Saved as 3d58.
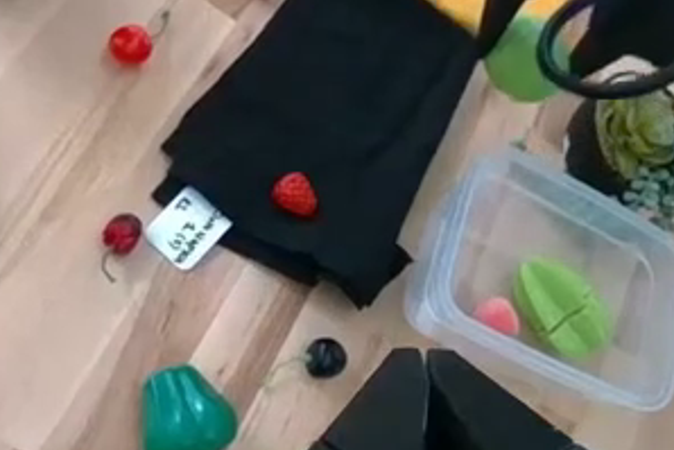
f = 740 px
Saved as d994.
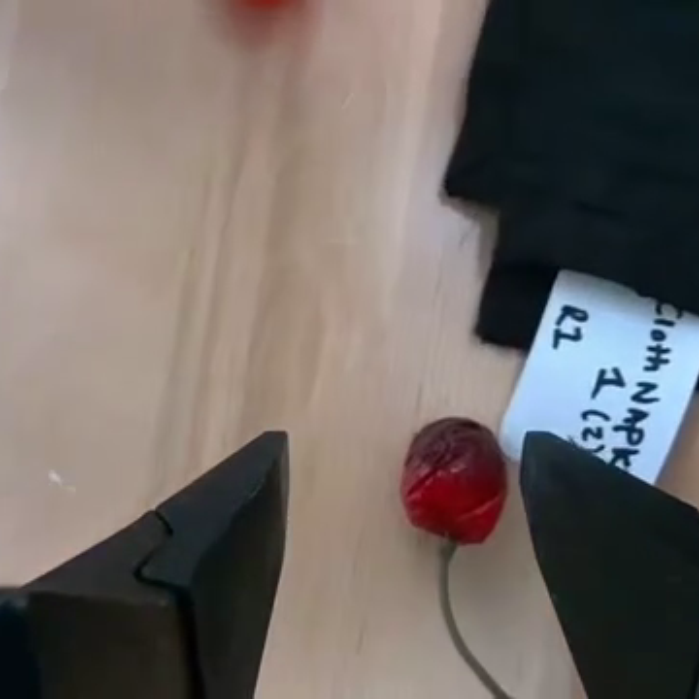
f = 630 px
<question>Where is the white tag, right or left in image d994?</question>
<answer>right</answer>
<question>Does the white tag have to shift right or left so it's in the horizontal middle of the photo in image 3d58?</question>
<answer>right</answer>
